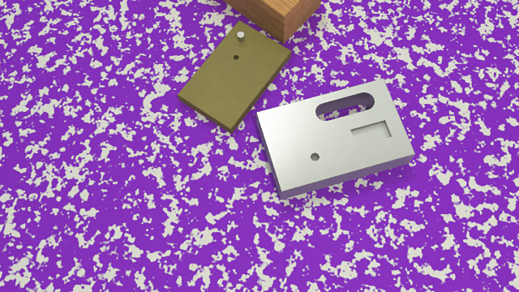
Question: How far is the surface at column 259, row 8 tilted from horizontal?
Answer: 90°.

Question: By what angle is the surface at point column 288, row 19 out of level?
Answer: 90°.

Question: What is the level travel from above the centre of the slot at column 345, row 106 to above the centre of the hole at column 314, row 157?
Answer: 2 inches.

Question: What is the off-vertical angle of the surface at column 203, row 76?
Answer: 90°.

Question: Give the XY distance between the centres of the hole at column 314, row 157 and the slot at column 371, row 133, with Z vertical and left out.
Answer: 2 inches.

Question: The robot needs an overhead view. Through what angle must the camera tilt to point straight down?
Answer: 21°.

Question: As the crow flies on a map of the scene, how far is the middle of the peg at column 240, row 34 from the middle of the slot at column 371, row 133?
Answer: 6 inches.

